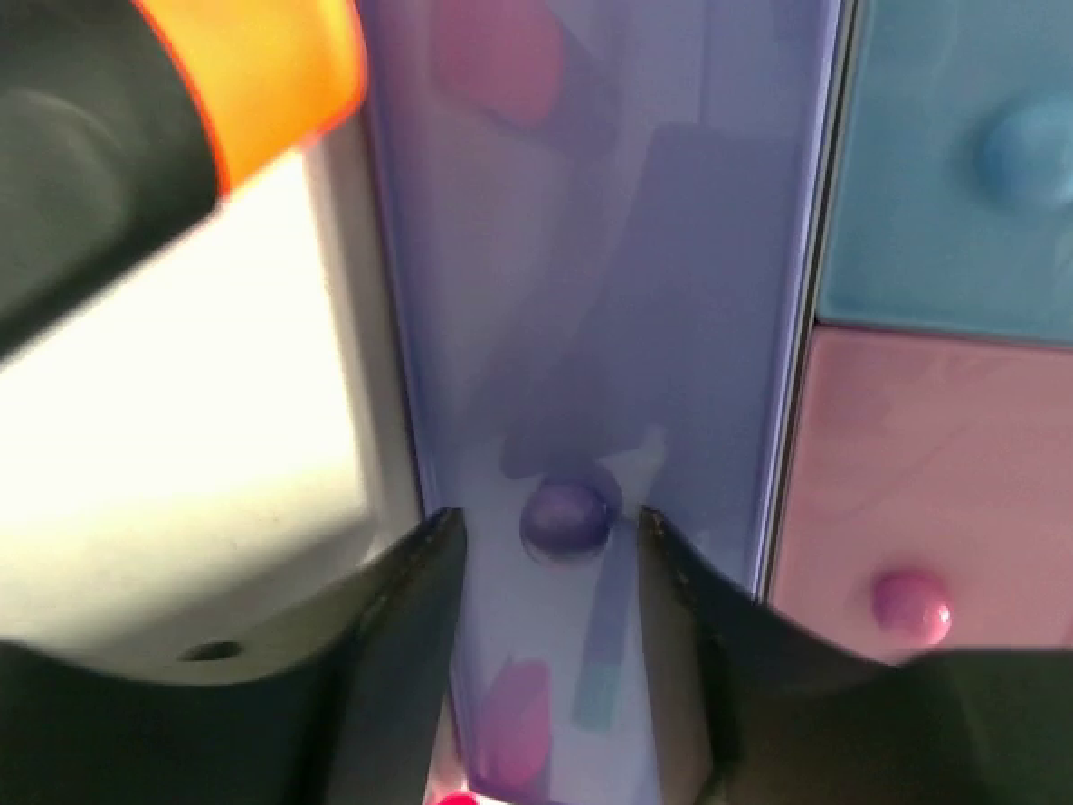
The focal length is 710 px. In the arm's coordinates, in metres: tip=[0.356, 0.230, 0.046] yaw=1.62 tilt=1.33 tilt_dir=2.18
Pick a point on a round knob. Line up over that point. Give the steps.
Round knob: at (572, 516)
Going straight down, the gripper lands at: (547, 523)
Offset right in the image ≈ -0.003 m
Offset up in the image ≈ 0.004 m
Image right, in the arm's axes = (cos(yaw), sin(yaw)) = (cos(1.62), sin(1.62)) = (-0.049, 0.999)
Image up, in the arm's axes = (-sin(yaw), cos(yaw)) = (-0.999, -0.049)
Move = offset right × image right + offset up × image up = -0.003 × (-0.049, 0.999) + 0.004 × (-0.999, -0.049) = (-0.004, -0.003) m
Goal = tip + move = (0.356, 0.230) + (-0.004, -0.003) = (0.352, 0.227) m
Distance to move = √((-0.004)² + (-0.003)²) = 0.005 m
Already lined up (within 0.02 m)? 0.005 < 0.02, so yes
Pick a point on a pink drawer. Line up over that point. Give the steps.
Pink drawer: at (940, 491)
Going straight down, the gripper lands at: (547, 523)
Offset right in the image ≈ 0.048 m
Offset up in the image ≈ -0.001 m
Image right, in the arm's axes = (cos(yaw), sin(yaw)) = (cos(1.62), sin(1.62)) = (-0.049, 0.999)
Image up, in the arm's axes = (-sin(yaw), cos(yaw)) = (-0.999, -0.049)
Move = offset right × image right + offset up × image up = 0.048 × (-0.049, 0.999) + (-0.001) × (-0.999, -0.049) = (-0.001, 0.048) m
Goal = tip + move = (0.356, 0.230) + (-0.001, 0.048) = (0.355, 0.278) m
Distance to move = √((-0.001)² + 0.048²) = 0.048 m
Already lined up (within 0.02 m)? 0.048 ≥ 0.02, so no
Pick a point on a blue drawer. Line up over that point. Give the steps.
Blue drawer: at (1012, 163)
Going straight down, the gripper lands at: (547, 523)
Offset right in the image ≈ 0.035 m
Offset up in the image ≈ 0.072 m
Image right, in the arm's axes = (cos(yaw), sin(yaw)) = (cos(1.62), sin(1.62)) = (-0.049, 0.999)
Image up, in the arm's axes = (-sin(yaw), cos(yaw)) = (-0.999, -0.049)
Move = offset right × image right + offset up × image up = 0.035 × (-0.049, 0.999) + 0.072 × (-0.999, -0.049) = (-0.074, 0.031) m
Goal = tip + move = (0.356, 0.230) + (-0.074, 0.031) = (0.282, 0.261) m
Distance to move = √((-0.074)² + 0.031²) = 0.080 m
Already lined up (within 0.02 m)? 0.080 ≥ 0.02, so no
